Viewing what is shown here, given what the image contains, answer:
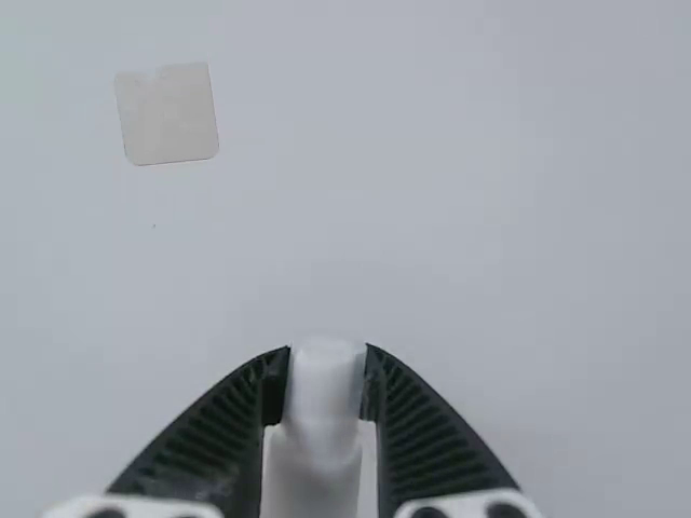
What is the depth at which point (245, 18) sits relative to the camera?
233 mm

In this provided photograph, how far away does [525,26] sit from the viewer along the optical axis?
0.761ft

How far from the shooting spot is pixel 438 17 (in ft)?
0.761

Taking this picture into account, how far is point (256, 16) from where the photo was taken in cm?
23.3

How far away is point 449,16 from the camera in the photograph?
23.2 cm

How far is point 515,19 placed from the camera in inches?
9.13
